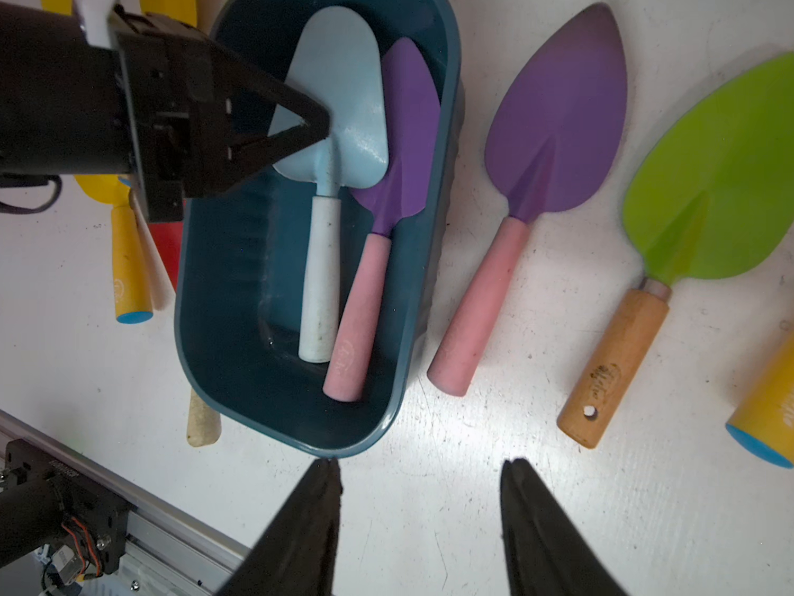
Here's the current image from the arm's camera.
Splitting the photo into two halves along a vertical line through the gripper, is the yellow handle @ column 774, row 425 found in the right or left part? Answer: Right
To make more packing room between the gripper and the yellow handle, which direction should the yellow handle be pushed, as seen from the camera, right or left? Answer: Right
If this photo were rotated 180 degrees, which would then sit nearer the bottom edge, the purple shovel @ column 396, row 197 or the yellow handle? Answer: The purple shovel
